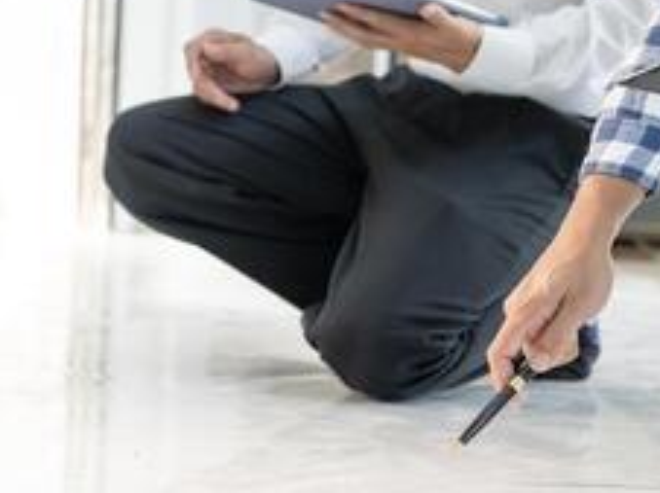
(1) How far is the black pen located at 497,404 from where the picture was taken? No need to be exact.
Solution: It's 2.6 m away.
